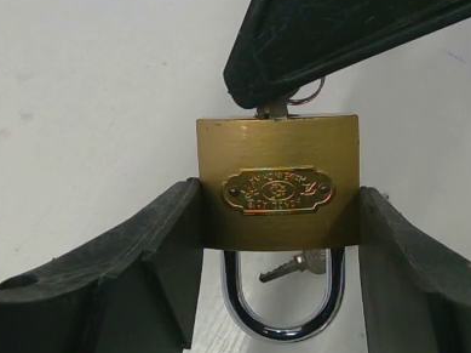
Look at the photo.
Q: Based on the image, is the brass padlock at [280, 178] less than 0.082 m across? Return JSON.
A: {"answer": true}
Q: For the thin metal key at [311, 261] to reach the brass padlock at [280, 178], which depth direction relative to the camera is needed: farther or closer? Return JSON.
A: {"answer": "closer"}
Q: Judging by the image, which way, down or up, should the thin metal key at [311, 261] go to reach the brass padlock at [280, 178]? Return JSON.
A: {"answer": "up"}
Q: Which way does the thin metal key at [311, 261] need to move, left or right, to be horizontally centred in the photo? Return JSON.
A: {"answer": "left"}
